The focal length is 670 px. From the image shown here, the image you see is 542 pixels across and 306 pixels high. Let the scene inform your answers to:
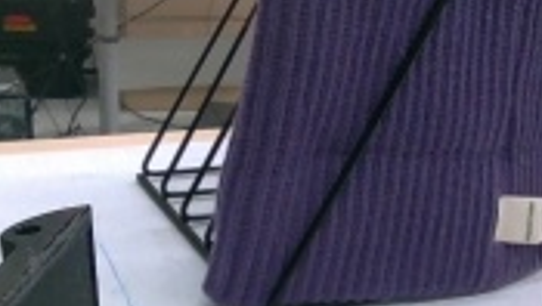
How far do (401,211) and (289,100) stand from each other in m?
0.070

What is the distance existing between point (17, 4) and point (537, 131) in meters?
2.717

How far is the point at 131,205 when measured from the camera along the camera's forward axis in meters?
0.357

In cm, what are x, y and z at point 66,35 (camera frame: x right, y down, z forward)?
(-83.1, -47.2, 277.1)

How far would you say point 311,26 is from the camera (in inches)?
9.14

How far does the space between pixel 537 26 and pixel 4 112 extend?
61.45 inches

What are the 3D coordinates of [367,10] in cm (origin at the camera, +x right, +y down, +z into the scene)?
(3.3, -4.9, 23.9)

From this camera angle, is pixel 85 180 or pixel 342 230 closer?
pixel 342 230

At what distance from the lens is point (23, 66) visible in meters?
2.793

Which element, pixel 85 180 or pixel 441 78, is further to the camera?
pixel 85 180

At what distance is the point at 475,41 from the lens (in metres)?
0.265

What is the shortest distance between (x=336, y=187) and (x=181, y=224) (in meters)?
0.106

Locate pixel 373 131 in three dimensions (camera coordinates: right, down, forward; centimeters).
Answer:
(3.8, -0.8, 25.4)

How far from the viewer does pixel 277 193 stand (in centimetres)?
25.0

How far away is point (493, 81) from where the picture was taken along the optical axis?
274mm

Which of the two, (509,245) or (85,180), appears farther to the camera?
(85,180)

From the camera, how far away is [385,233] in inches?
10.70

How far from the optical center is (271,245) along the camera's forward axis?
0.255 m

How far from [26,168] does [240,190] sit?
199mm

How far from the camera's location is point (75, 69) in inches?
111.43

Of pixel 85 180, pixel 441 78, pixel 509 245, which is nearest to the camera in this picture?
pixel 441 78

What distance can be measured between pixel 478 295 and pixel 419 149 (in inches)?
3.13

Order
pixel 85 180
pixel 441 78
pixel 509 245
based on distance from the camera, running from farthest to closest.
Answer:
pixel 85 180, pixel 509 245, pixel 441 78
